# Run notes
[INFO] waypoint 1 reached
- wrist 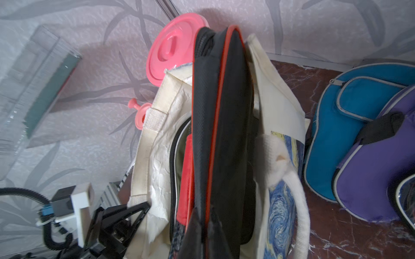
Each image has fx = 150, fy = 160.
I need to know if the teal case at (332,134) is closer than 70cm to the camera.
yes
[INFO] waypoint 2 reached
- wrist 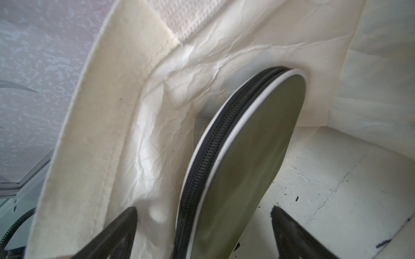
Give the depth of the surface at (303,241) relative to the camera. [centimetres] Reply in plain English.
Approximately 6.5cm.
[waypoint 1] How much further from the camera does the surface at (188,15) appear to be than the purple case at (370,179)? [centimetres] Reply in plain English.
The gap is 15.2cm.
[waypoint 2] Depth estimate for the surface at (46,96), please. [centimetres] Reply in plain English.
That's 35.6cm.
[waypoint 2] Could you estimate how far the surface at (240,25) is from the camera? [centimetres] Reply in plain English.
It's about 7.8cm away.
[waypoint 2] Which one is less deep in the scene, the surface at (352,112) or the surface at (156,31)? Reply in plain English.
That's the surface at (156,31).
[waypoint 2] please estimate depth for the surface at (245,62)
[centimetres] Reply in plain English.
I'd estimate 10.6cm.
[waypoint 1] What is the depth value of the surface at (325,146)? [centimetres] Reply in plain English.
Its depth is about 30.2cm.
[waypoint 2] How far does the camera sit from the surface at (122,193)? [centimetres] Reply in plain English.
Around 8.7cm.
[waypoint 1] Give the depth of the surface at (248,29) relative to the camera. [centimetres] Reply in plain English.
Close to 44.6cm.
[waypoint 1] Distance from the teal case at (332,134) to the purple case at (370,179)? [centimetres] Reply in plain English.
8.9cm or so.
